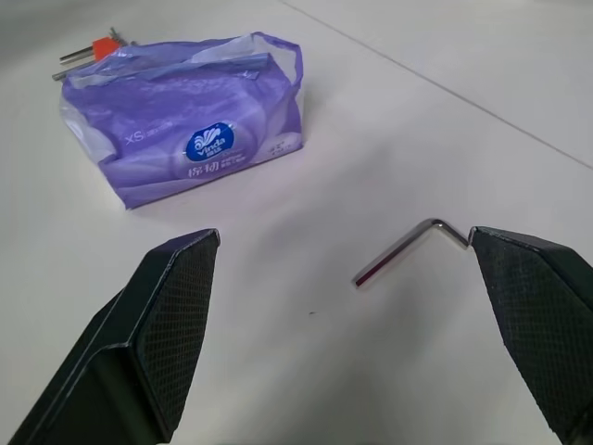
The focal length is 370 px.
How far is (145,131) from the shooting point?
20.0 cm

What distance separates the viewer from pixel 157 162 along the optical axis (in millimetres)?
204

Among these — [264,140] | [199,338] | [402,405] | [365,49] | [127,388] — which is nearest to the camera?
[127,388]

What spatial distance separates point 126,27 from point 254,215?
0.261 m

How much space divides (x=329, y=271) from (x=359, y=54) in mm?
215

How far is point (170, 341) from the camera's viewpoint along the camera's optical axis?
2.71 inches

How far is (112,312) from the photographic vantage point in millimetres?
63

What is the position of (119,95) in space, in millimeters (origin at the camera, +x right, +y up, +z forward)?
(-98, 71, 205)

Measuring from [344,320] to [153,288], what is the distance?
0.129 meters

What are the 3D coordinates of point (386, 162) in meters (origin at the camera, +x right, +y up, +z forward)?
(0.062, 0.039, 0.243)

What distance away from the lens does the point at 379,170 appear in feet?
0.787

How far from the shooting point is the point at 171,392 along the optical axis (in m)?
0.068

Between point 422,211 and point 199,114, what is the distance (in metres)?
0.142

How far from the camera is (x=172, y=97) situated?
0.679 ft

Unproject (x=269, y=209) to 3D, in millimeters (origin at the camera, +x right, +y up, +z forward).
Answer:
(-15, 7, 223)

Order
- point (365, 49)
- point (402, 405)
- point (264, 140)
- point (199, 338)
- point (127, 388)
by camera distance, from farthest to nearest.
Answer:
point (365, 49), point (264, 140), point (402, 405), point (199, 338), point (127, 388)

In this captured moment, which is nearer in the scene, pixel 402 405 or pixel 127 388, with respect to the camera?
pixel 127 388

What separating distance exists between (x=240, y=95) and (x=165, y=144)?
51mm

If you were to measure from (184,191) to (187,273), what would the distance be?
0.164 metres

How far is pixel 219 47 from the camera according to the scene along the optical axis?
219 millimetres

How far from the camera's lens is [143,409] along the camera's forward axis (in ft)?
0.205

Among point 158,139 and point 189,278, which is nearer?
point 189,278

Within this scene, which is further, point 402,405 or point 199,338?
point 402,405
